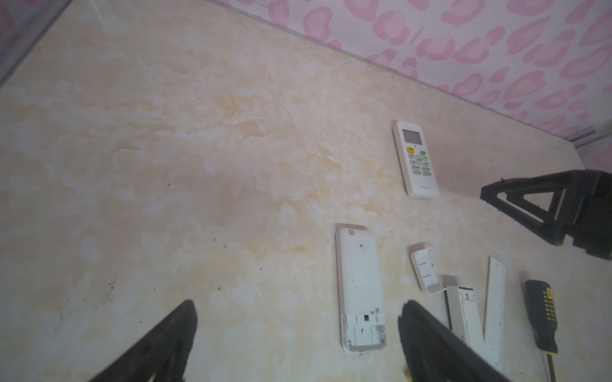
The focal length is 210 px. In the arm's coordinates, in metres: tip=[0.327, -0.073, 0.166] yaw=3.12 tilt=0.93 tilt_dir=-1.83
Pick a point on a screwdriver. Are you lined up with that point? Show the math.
Screwdriver: at (540, 305)
Going straight down, the gripper lands at: (252, 303)
Gap right in the picture ≈ 0.427 m
Gap up in the picture ≈ -0.008 m
Picture right, in the arm's axes = (cos(yaw), sin(yaw)) = (cos(3.12), sin(3.12)) = (-1.000, 0.022)
Picture up, in the arm's axes = (-sin(yaw), cos(yaw)) = (-0.022, -1.000)
Move = gap right · picture right + gap up · picture up = 0.427 · (-1.000, 0.022) + (-0.008) · (-0.022, -1.000) = (-0.427, 0.017) m
Target = tip + move = (0.327, -0.073) + (-0.427, 0.017) = (-0.100, -0.056) m
Length of the move = √((-0.427)² + 0.017²) = 0.427 m
Lined up (within 0.02 m)? 0.427 ≥ 0.02, so no
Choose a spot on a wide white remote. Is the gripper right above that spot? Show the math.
Wide white remote: at (415, 162)
Going straight down, the gripper lands at: (252, 303)
Gap right in the picture ≈ 0.249 m
Gap up in the picture ≈ 0.194 m
Picture right, in the arm's axes = (cos(yaw), sin(yaw)) = (cos(3.12), sin(3.12)) = (-1.000, 0.022)
Picture up, in the arm's axes = (-sin(yaw), cos(yaw)) = (-0.022, -1.000)
Move = gap right · picture right + gap up · picture up = 0.249 · (-1.000, 0.022) + 0.194 · (-0.022, -1.000) = (-0.253, -0.189) m
Target = tip + move = (0.327, -0.073) + (-0.253, -0.189) = (0.074, -0.262) m
Length of the move = √((-0.253)² + (-0.189)²) = 0.316 m
Lined up (within 0.02 m)? 0.316 ≥ 0.02, so no
